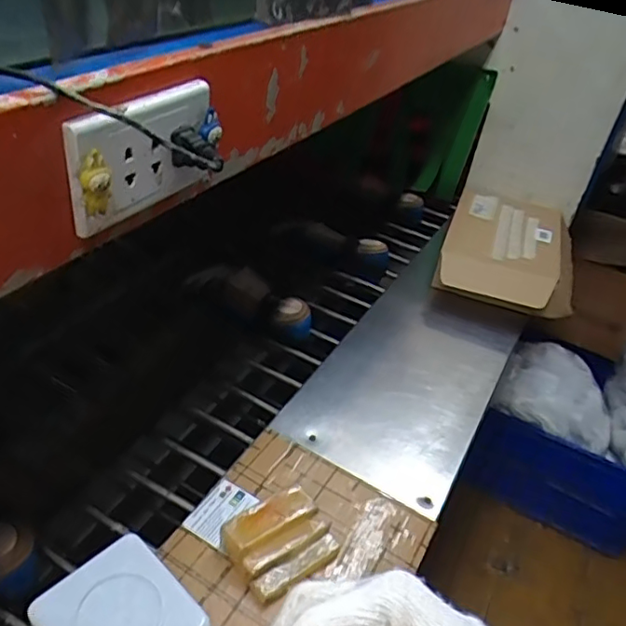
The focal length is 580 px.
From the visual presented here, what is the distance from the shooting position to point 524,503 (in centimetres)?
166.2

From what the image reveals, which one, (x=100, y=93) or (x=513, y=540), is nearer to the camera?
(x=100, y=93)

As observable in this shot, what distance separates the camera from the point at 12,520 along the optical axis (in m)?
0.59

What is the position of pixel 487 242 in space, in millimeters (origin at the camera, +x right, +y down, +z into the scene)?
(364, -146, 1213)

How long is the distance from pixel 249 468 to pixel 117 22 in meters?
0.50

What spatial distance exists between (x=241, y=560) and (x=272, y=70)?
0.46 meters

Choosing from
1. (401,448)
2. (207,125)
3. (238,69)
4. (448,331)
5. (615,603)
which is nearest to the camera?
(207,125)

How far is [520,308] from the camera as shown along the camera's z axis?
1021 millimetres

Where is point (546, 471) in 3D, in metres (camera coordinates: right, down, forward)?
(0.633, 0.431, 1.582)

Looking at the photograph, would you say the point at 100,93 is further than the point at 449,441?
No

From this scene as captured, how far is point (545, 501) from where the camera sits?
5.350 feet

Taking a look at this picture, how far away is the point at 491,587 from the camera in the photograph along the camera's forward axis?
1.57 m

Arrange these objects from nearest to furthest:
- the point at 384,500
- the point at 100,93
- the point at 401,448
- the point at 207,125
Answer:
the point at 100,93 < the point at 207,125 < the point at 384,500 < the point at 401,448

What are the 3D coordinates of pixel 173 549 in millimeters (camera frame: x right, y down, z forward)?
(-143, 243, 600)

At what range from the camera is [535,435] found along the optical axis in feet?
5.00

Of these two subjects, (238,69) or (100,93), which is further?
(238,69)

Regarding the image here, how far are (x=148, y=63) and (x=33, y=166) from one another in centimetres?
10.5

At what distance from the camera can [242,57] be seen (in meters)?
0.43

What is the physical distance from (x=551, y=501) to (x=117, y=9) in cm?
165.3

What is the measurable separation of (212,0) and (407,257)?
2.960ft

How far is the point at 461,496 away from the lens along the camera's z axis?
169.3 cm

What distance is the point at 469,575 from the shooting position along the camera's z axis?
5.208 feet

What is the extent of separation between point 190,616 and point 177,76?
39.3 cm
